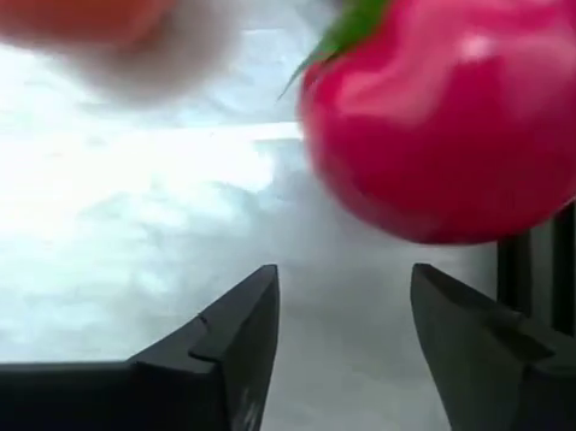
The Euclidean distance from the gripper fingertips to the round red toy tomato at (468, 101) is 6.1 cm.
